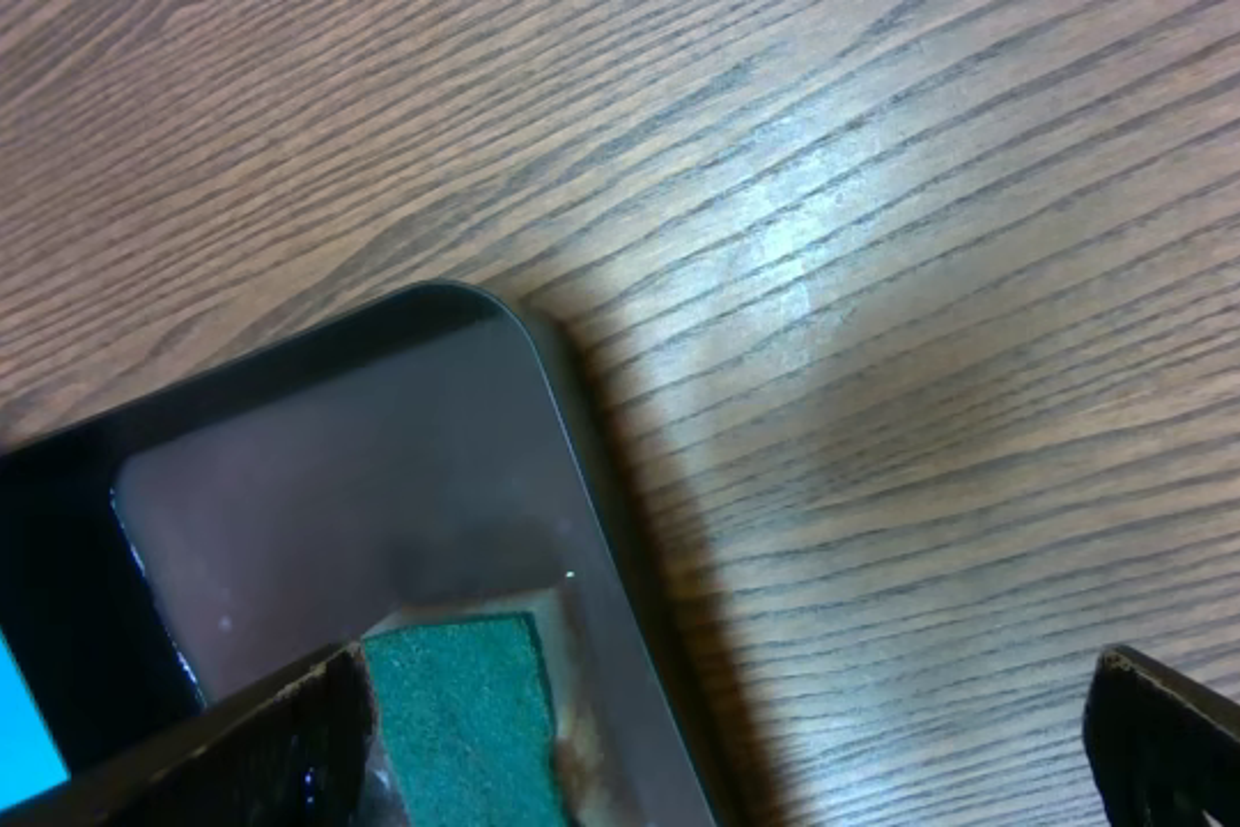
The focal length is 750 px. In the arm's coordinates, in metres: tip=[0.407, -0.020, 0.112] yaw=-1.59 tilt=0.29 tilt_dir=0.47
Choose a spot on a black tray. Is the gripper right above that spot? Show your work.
Black tray: pixel (343, 481)
Spot straight below the gripper: (785, 462)
Offset right in the picture ≈ -0.138 m
Offset up in the picture ≈ -0.012 m
Picture right, in the arm's axes = (cos(yaw), sin(yaw)) = (cos(-1.59), sin(-1.59)) = (-0.019, -1.000)
Picture up, in the arm's axes = (-sin(yaw), cos(yaw)) = (1.000, -0.019)
Move = offset right × picture right + offset up × picture up = -0.138 × (-0.019, -1.000) + (-0.012) × (1.000, -0.019) = (-0.009, 0.138) m
New position = tip + move = (0.407, -0.020) + (-0.009, 0.138) = (0.398, 0.118) m
Length of the move = √((-0.009)² + 0.138²) = 0.138 m
Lined up (within 0.02 m)? 0.138 ≥ 0.02, so no
